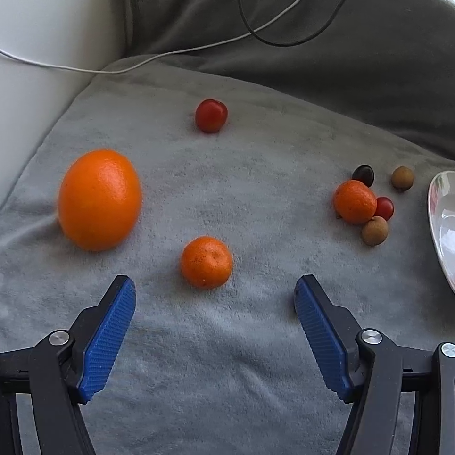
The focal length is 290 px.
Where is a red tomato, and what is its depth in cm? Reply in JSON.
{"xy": [211, 112], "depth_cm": 26.6}
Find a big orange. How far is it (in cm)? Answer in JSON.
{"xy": [99, 191], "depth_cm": 17.8}
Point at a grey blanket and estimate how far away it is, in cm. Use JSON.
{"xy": [217, 404], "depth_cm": 16.3}
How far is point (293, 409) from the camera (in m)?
0.163
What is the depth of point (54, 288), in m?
0.187
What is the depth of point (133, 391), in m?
0.162
